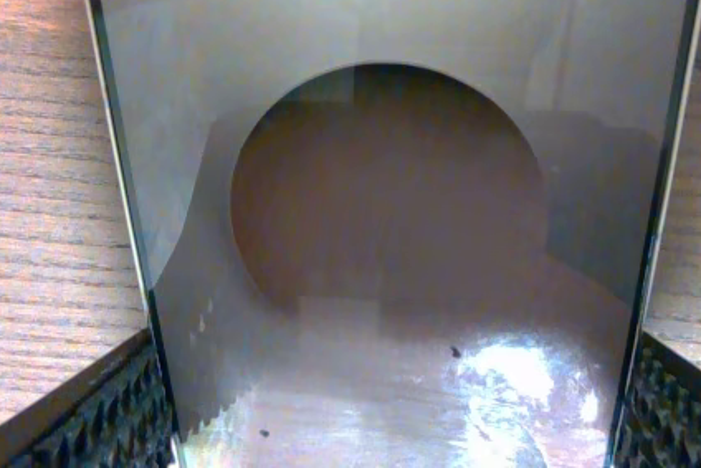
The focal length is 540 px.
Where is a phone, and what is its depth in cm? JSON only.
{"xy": [395, 45], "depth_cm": 7.6}
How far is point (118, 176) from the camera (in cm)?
8.6
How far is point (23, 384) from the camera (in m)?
0.10
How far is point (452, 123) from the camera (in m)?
0.08
